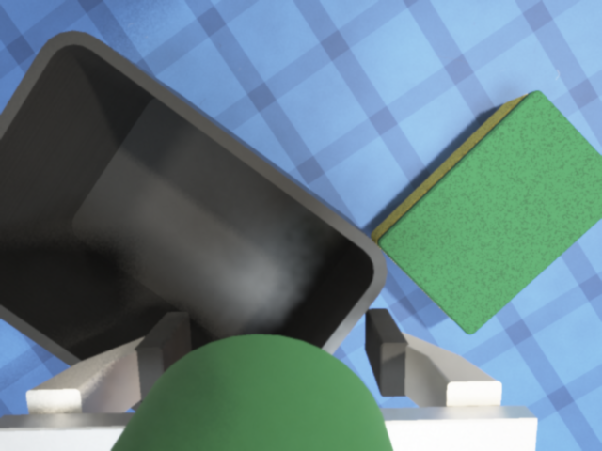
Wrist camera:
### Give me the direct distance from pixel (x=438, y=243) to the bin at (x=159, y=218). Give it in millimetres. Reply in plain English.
146 mm

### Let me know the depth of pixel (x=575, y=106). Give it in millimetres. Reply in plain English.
Pixel (x=575, y=106) sits about 201 mm away.

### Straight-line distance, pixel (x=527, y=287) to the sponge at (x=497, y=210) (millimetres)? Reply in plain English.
approx 62 mm

